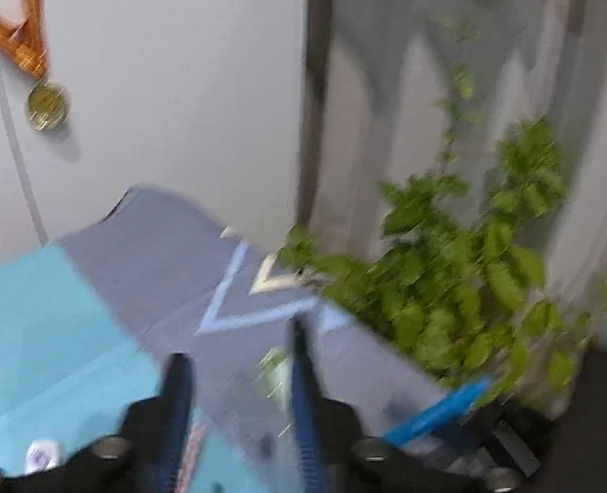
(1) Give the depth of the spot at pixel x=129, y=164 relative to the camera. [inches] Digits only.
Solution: 24
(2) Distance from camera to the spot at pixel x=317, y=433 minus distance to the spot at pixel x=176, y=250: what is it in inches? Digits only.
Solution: -13
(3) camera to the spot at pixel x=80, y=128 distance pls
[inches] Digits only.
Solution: 21
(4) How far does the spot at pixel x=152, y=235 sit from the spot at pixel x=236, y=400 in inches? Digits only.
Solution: 9
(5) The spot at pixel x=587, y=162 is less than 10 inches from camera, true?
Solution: Nope.
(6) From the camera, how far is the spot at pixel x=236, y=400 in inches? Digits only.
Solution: 11
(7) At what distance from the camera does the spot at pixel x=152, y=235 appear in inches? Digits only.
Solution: 17
